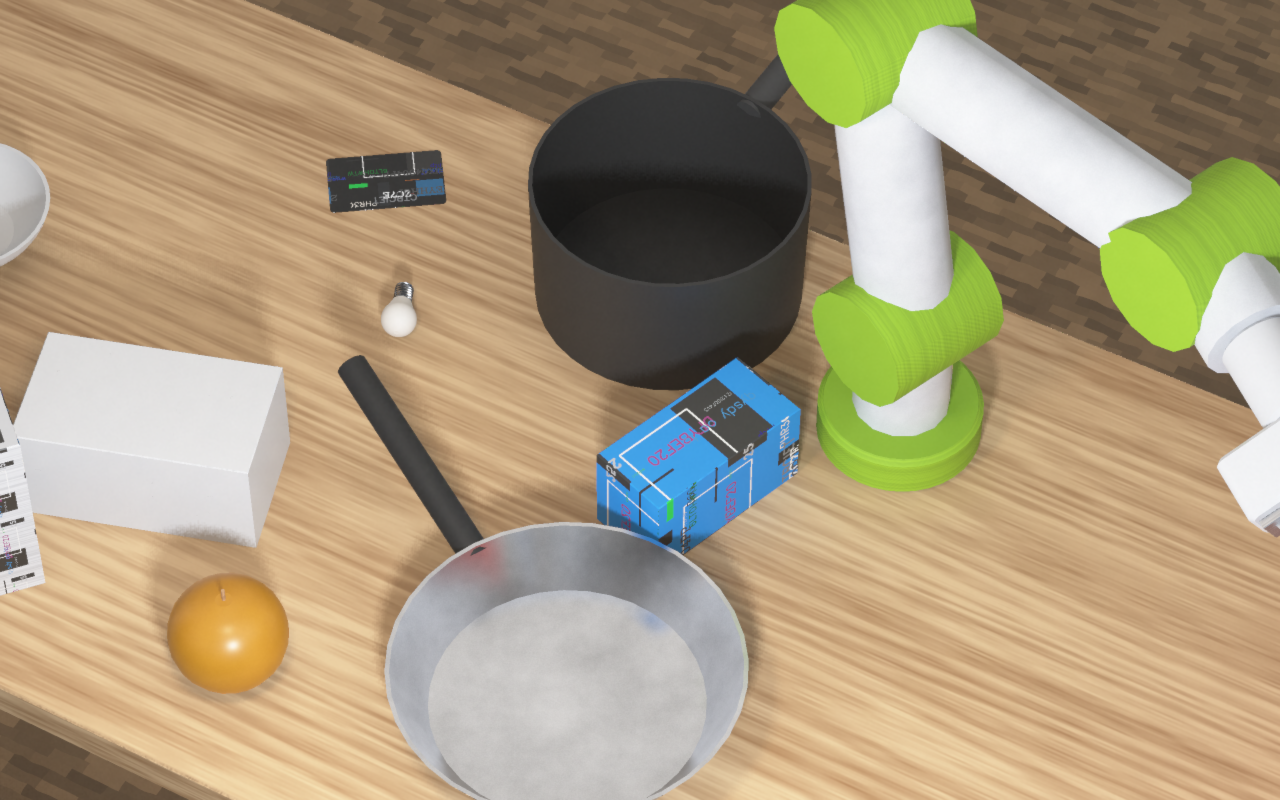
What's the depth of the surface at (583, 315) in this frame? (in m) 2.84 m
Next, the distance between the card at (385, 181) and the surface at (7, 162). (in m) 0.28 m
From this vantage point, how far off is the box at (700, 459)? (in m) 2.75 m
How far does the surface at (7, 162) lie from the point of view of this shot? (in m) 2.98 m
Depth to the card at (385, 181), please. (in m) 3.00 m
What distance is the pan at (554, 649) from the camera at? (in m) 2.73 m
So is the surface at (1219, 464) further from the camera than 1.8 m, would you say? Reply YES or NO. YES
